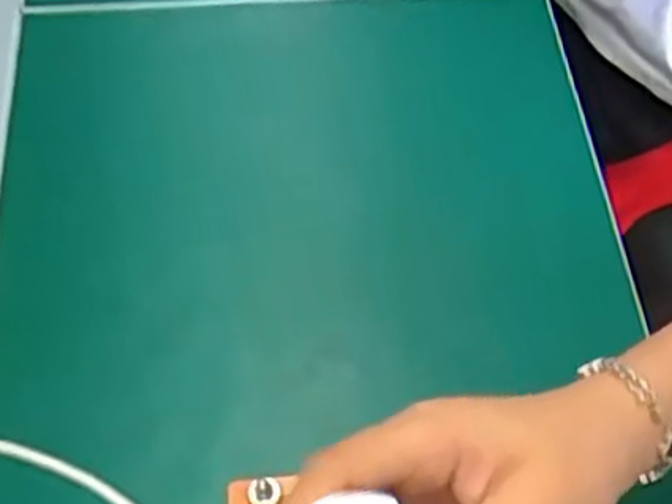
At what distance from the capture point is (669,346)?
34.2 cm

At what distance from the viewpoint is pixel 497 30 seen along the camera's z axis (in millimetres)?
603

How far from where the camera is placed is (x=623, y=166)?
0.869 meters

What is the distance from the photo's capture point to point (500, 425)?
0.977ft

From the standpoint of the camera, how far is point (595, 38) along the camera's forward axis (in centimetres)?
75.7

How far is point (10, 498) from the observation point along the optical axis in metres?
0.397

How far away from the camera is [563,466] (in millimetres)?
299

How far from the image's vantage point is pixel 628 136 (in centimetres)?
81.9
